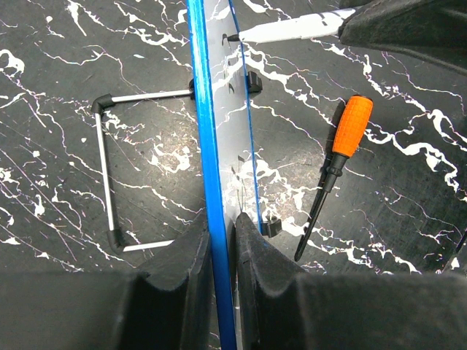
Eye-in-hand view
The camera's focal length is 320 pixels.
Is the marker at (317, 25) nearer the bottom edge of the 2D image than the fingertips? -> Nope.
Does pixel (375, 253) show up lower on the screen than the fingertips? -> Yep.
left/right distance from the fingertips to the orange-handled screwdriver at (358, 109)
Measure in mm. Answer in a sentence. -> The lateral shift required before the jaws line up with the orange-handled screwdriver at (358, 109) is 133 mm right.
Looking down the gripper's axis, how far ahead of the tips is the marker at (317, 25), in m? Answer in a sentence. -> Moving straight along its axis, the tool tip reaches the level of the marker at (317, 25) after 0.059 m.
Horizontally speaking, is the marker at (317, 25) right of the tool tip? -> Yep.
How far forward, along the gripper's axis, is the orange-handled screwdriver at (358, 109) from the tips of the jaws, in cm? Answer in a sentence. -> Along the gripper's pointing direction, the orange-handled screwdriver at (358, 109) lies ahead of the fingertips by 17.5 cm.
